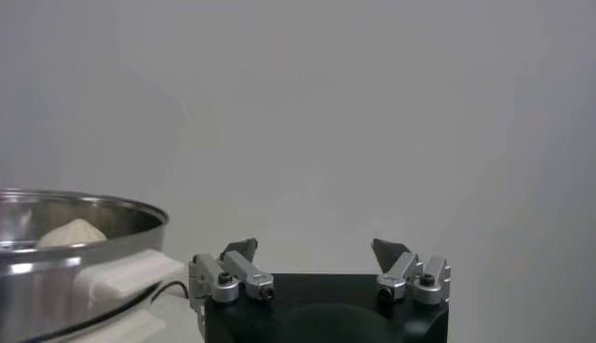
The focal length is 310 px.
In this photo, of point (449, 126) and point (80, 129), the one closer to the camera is point (449, 126).
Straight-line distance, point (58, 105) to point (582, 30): 105.4cm.
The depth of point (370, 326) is 12.4cm.
